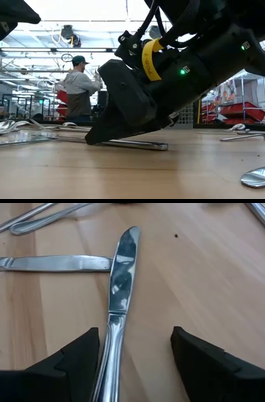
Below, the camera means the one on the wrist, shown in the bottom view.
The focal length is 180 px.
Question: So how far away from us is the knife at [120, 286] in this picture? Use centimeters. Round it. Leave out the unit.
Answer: 12

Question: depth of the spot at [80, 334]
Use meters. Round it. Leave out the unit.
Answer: 0.11

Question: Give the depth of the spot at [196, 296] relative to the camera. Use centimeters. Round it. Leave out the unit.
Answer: 12

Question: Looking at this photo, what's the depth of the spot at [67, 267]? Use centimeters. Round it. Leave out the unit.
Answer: 14

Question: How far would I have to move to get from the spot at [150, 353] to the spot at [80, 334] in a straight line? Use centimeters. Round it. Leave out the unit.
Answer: 4

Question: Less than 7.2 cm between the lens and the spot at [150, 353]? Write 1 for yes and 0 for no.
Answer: 0

